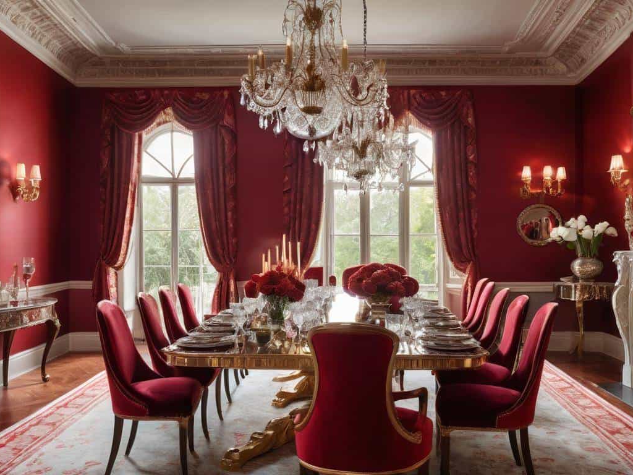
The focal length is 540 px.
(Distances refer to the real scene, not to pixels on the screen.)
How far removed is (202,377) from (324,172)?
146 inches

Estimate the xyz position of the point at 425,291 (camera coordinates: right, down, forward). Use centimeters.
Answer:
(139, 69, 694)

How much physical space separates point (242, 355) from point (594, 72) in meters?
5.62

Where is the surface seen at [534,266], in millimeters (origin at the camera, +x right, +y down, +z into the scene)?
(2651, 357, 6636)

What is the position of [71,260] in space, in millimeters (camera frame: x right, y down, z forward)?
(-3029, 278, 6698)

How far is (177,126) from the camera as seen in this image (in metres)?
6.91

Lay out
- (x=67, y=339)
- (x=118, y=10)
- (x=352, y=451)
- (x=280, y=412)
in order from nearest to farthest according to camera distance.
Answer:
1. (x=352, y=451)
2. (x=280, y=412)
3. (x=118, y=10)
4. (x=67, y=339)

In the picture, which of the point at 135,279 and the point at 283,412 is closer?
the point at 283,412

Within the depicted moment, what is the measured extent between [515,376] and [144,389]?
80.8 inches

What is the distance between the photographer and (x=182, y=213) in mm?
6988

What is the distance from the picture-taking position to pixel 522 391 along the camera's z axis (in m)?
2.80

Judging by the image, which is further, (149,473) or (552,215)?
(552,215)

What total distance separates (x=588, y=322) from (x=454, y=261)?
173 centimetres

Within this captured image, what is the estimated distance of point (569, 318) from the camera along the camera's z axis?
6.60 meters

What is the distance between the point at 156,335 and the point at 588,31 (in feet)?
17.3

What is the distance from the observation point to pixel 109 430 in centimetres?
371

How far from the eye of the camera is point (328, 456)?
226cm

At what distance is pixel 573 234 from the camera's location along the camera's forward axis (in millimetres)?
5918

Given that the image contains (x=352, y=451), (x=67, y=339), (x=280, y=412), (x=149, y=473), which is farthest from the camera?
(x=67, y=339)

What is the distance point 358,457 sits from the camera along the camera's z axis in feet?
7.30

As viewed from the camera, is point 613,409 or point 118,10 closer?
point 613,409

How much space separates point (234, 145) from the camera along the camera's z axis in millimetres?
6642

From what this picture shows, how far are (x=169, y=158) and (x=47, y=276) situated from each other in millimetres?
2038
